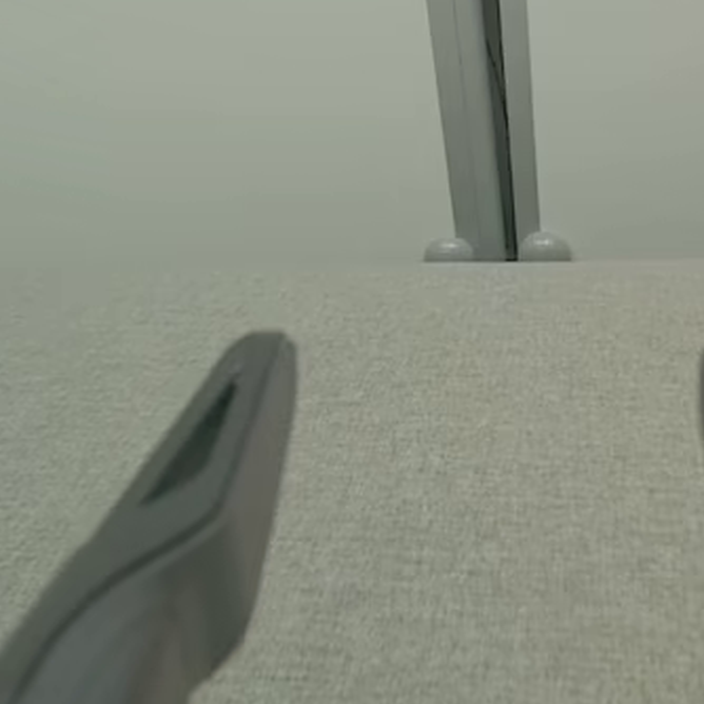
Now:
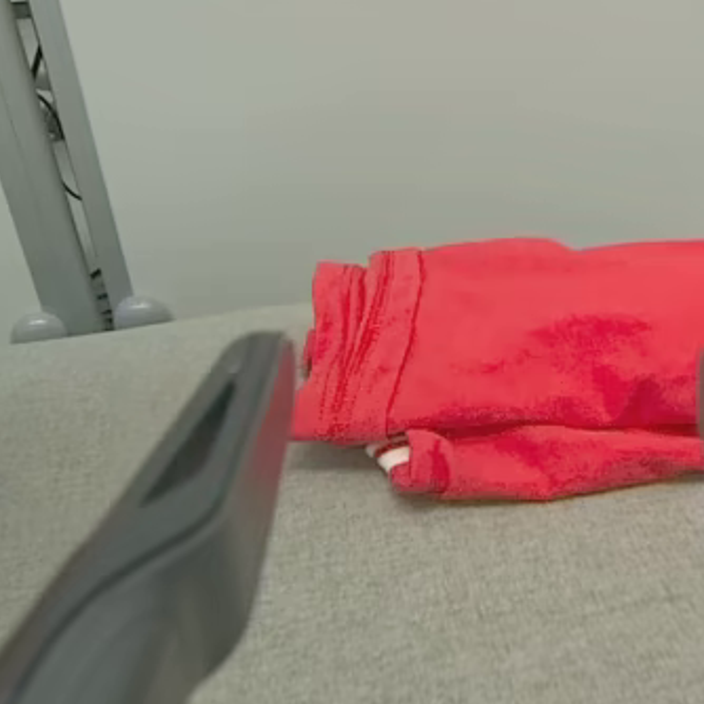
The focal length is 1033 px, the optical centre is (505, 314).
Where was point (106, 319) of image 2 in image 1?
[511, 251]
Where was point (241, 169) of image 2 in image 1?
[665, 117]
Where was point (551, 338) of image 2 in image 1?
out of view
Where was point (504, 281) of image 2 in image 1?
out of view
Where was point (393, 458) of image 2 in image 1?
out of view
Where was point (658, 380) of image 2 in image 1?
out of view
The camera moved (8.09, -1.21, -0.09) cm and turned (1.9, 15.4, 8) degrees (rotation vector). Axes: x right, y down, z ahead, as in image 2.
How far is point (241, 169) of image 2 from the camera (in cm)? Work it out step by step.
Same point in image 1: (665, 117)
Lens distortion: small
Without the rotation = (665, 117) rotated by (-1.9, -15.4, -8) degrees = (360, 152)
Parallax in x = 360 - 241 = 119 px
Pixels from centre = 360 - 505 = -145 px
Depth = (focal length · move right - pixels from centre · move ahead) / parallax = (1033 · 8.09 - (-145) · (-0.09)) / 119 = (8356.97 - 13.05) / 119 = 8343.92 / 119 = 70.1 cm
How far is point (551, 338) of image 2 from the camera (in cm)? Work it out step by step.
Same point in image 1: out of view, so can't triangulate
Depth by eye ≈ 34.1 cm
